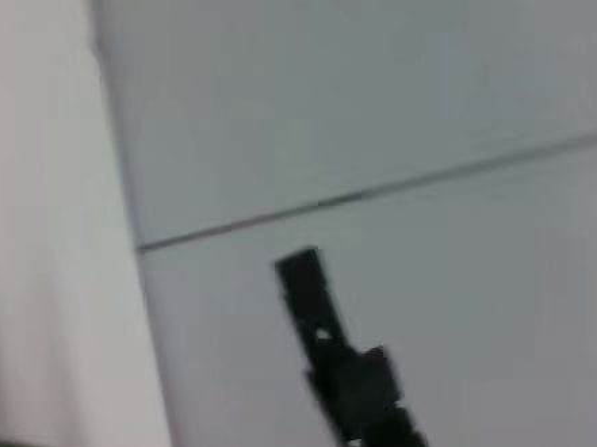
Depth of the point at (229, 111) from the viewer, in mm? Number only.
683
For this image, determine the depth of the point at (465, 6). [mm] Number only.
686
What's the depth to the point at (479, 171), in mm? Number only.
668
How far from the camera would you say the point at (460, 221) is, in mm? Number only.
663
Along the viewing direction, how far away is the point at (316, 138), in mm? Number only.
677
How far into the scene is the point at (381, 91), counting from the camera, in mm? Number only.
680
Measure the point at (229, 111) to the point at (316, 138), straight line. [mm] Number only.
76
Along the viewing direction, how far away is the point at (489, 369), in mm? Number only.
645
